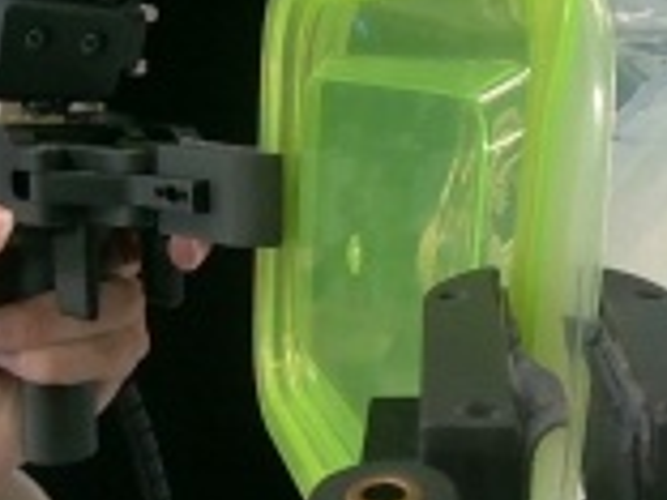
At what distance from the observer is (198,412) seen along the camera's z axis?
1287 mm

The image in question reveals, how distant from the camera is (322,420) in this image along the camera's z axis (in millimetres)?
236

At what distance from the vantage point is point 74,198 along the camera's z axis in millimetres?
254

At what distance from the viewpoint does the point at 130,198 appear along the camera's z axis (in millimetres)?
256

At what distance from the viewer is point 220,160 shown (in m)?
0.24

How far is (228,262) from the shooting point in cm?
125.6

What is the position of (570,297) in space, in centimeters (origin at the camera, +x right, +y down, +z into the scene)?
(2.5, 0.5, 9.5)

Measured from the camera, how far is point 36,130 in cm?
29.4

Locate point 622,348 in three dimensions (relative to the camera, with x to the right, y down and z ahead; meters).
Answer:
(0.028, 0.009, 0.086)

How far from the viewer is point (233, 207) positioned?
241 millimetres

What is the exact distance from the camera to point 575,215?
3.69 inches

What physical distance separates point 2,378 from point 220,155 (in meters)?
0.14

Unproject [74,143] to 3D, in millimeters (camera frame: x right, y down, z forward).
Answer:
(-76, -32, 294)
